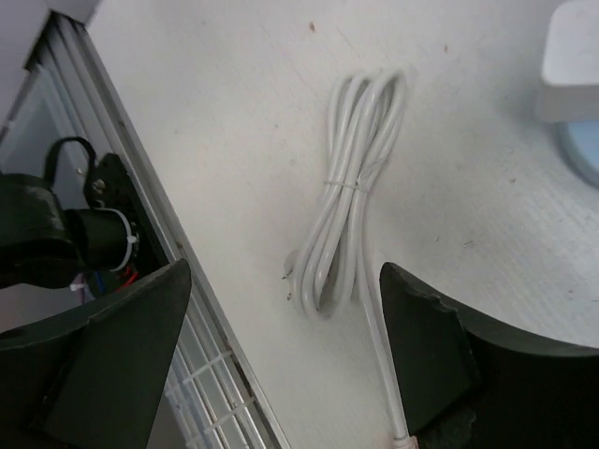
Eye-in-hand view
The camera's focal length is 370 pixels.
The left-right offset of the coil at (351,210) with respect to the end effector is 4 centimetres right.
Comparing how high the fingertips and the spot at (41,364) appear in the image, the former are higher.
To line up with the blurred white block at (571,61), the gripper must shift right.
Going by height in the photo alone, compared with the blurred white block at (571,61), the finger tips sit lower.
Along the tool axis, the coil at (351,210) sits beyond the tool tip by 8 centimetres.
